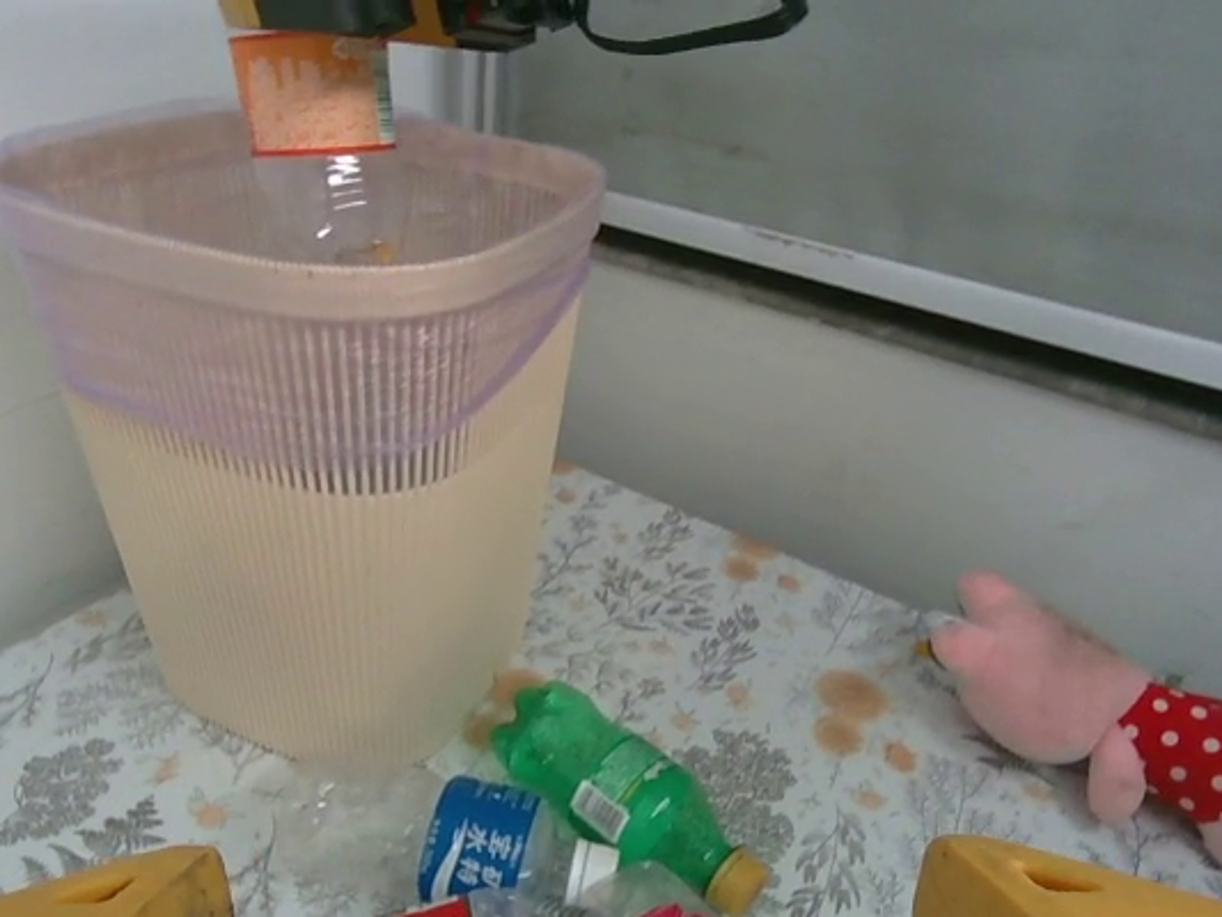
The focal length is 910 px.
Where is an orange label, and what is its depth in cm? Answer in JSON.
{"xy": [312, 90], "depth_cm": 35.0}
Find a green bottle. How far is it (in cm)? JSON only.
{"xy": [622, 792], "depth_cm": 44.8}
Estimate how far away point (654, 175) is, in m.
0.763
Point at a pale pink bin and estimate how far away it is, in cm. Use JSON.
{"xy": [317, 441], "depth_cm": 36.7}
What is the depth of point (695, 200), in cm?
75.4
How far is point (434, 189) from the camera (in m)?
0.536
